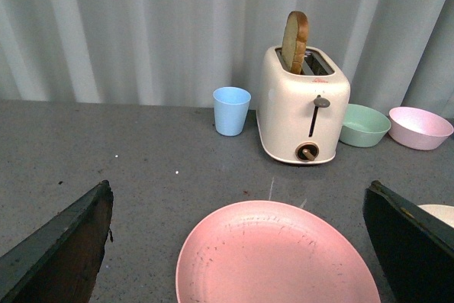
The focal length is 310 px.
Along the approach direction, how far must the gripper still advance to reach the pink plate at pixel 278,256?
18 cm
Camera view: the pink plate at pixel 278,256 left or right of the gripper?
right
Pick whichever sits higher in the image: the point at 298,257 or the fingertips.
the fingertips
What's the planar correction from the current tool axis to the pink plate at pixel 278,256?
right by 8 cm; down by 28 cm
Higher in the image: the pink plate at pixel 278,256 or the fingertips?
the fingertips
